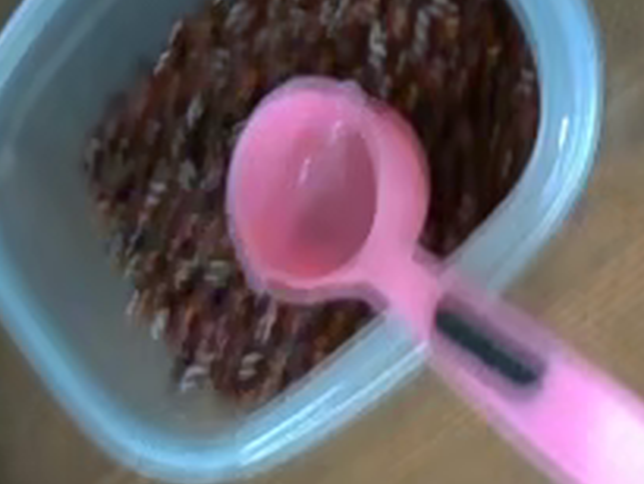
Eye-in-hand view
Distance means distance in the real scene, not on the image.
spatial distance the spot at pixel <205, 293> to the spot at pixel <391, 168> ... 8.0 cm.
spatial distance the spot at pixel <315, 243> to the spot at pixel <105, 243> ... 8.1 cm.
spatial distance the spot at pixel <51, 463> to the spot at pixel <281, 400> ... 15.5 cm.
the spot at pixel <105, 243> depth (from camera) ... 29.8 cm.
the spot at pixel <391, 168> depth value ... 22.3 cm.
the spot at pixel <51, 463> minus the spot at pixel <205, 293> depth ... 11.1 cm.
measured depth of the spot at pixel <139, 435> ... 26.6 cm.
